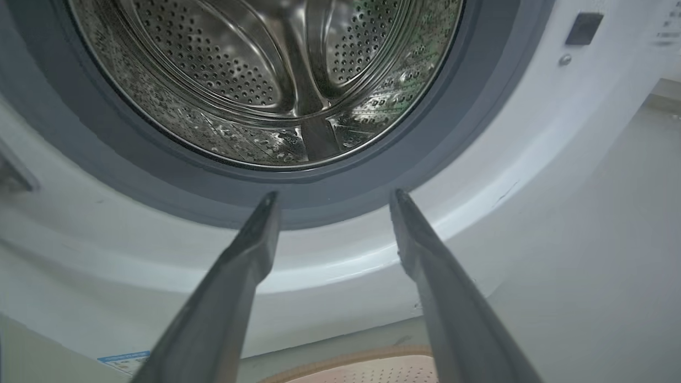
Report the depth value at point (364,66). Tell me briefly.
Around 22.0 in.

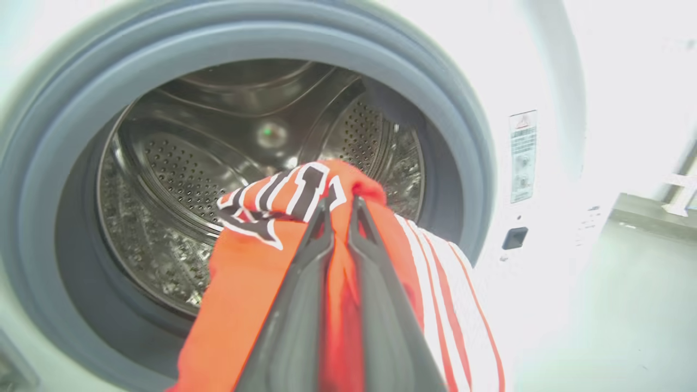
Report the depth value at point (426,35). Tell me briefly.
Around 5.7 in.

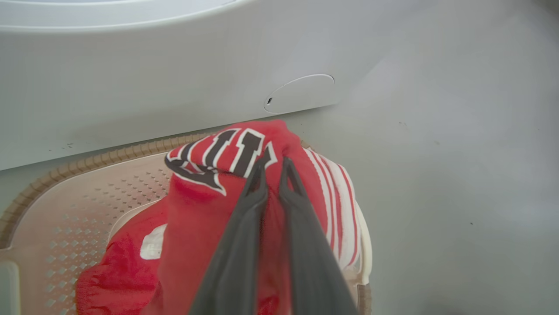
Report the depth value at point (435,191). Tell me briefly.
Around 17.2 in.

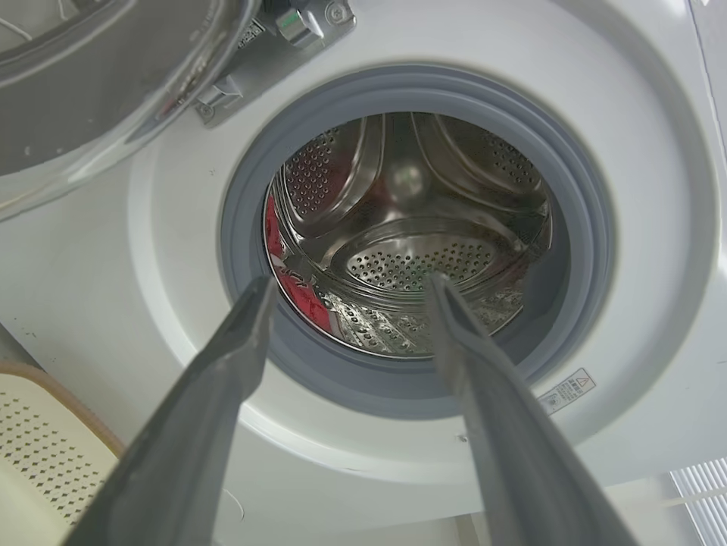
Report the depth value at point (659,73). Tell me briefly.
Around 9.3 in.

